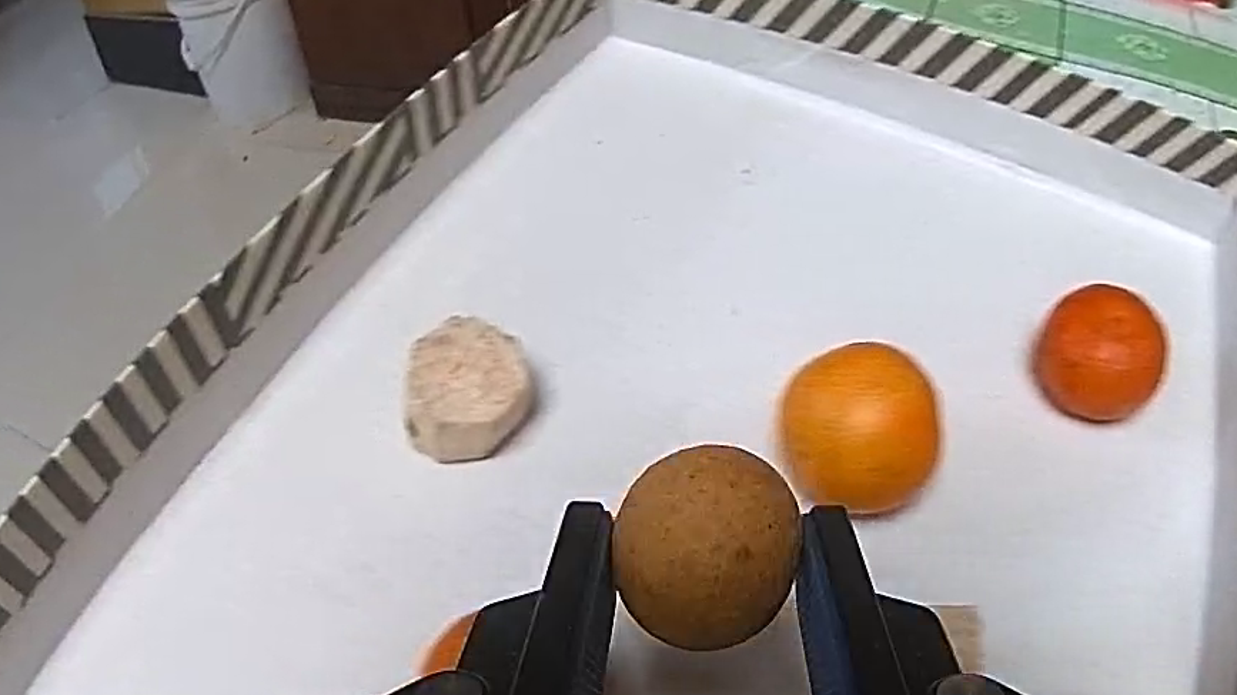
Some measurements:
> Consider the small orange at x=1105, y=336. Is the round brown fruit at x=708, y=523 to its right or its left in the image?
left
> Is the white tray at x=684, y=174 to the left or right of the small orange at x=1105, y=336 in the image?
left
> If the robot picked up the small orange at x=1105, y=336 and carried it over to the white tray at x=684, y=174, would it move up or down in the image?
up
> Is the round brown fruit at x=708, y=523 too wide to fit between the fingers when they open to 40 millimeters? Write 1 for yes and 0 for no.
0
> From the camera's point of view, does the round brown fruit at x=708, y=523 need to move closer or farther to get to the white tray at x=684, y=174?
farther
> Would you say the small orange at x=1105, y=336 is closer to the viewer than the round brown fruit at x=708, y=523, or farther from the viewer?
farther
